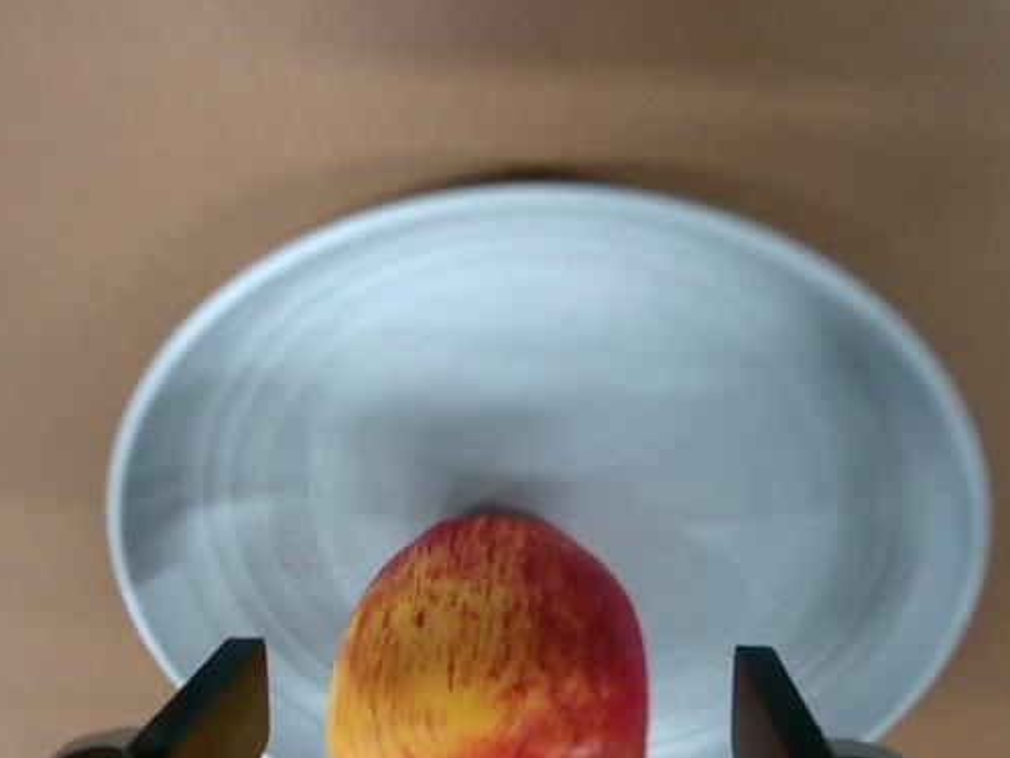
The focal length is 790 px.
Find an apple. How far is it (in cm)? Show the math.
Position in the image: (484, 626)
Edge pixels: (339, 650), (647, 718)
Span in the image = √((647 - 339)² + (718 - 650)²) = 315 px
Actual span ≈ 6.7 cm
Distance = focal length × actual span / span in the image = 790 × 6.7 / 315 = 16.8 cm
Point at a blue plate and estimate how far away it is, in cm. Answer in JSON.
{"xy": [565, 366], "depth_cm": 17.9}
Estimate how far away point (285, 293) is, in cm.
15.7
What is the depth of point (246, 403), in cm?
17.9
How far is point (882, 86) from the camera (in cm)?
15.0
